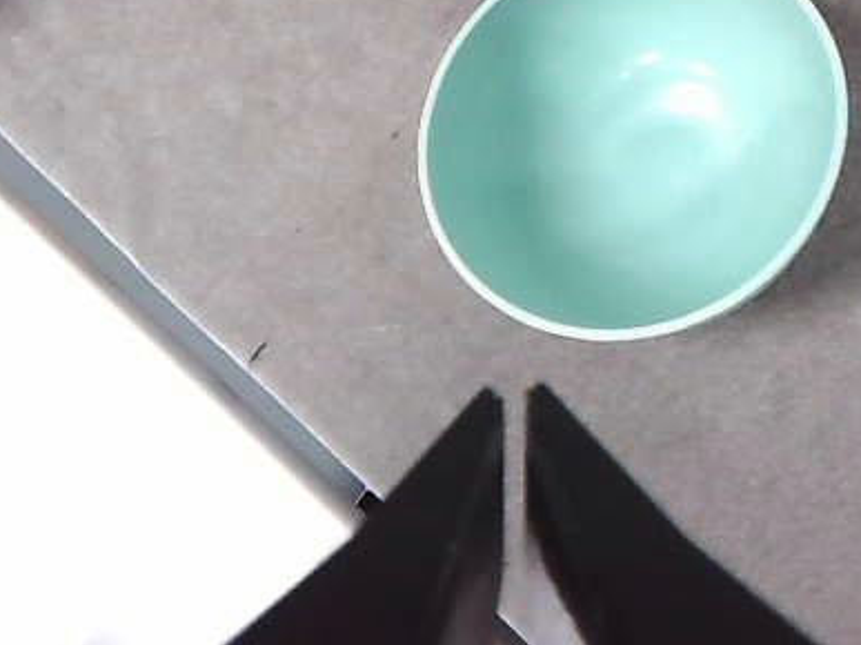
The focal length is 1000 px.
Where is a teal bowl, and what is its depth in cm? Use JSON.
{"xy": [632, 139], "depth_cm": 32.8}
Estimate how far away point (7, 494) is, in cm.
37.2
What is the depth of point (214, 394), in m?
0.357
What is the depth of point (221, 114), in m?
0.396
